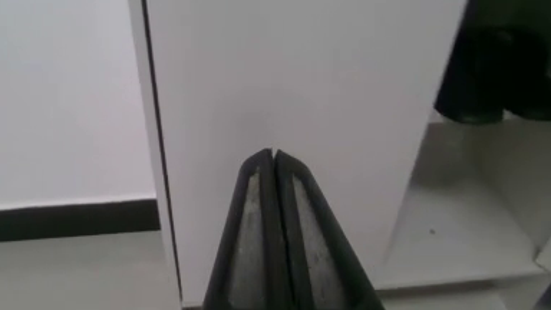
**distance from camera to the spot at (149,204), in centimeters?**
Approx. 66.7cm

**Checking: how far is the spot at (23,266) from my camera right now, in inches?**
Approx. 24.9in

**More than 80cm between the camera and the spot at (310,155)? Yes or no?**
No

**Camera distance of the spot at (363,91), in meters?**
Approx. 0.342m

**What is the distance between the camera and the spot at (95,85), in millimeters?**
Approx. 552mm

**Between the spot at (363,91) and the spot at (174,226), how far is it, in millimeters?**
Approx. 182mm

